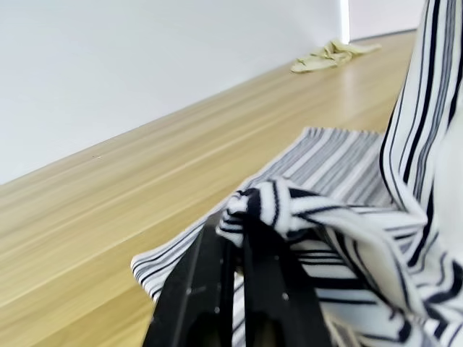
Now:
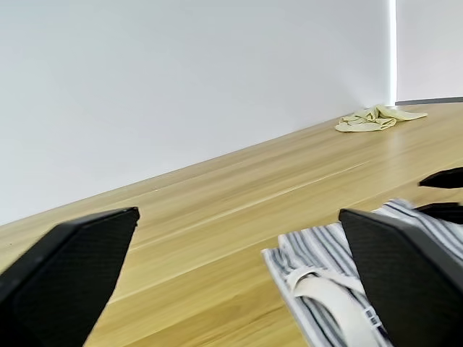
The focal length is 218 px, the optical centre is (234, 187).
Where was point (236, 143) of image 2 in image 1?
[187, 96]
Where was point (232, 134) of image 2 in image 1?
[180, 85]
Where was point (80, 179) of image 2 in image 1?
[2, 158]
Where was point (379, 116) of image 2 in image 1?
[334, 51]
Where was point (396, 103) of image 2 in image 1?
[350, 42]
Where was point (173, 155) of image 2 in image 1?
[114, 116]
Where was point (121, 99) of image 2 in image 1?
[30, 49]
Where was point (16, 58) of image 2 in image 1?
out of view
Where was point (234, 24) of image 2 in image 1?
out of view
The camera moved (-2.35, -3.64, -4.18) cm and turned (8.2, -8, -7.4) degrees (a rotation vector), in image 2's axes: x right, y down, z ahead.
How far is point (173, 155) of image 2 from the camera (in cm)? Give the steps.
In image 1: (114, 116)
Lens distortion: small
Without the rotation = (114, 116) rotated by (-8.2, 8, 7.4) degrees = (162, 141)
Disparity in y = 141 - 155 = -14 px
Pixels from centre = 141 - 187 = -46 px
Depth = (focal length · move down - pixels from centre · move ahead) / disparity = (218 · (-3.64) - (-46) · (-4.18)) / (-14) = (-793.52 - 192.28) / (-14) = -985.8 / (-14) = 70.4 cm
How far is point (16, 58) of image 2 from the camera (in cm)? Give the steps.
In image 1: out of view, so can't triangulate
Estimated depth ≈ 54.1 cm
